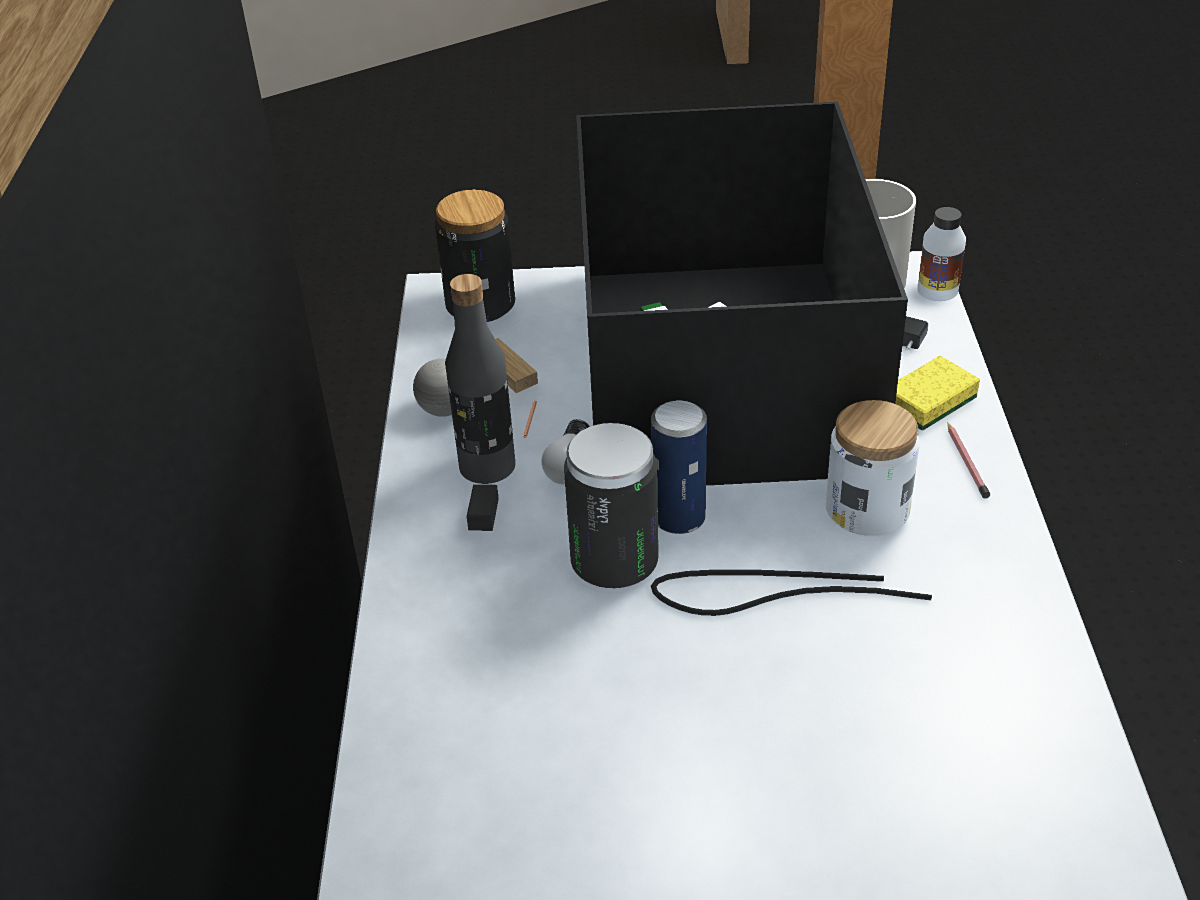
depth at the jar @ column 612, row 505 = 130 centimeters
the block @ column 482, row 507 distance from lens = 144 centimeters
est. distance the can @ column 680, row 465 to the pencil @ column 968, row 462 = 33 centimeters
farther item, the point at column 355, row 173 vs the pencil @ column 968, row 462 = the point at column 355, row 173
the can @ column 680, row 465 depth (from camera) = 137 centimeters
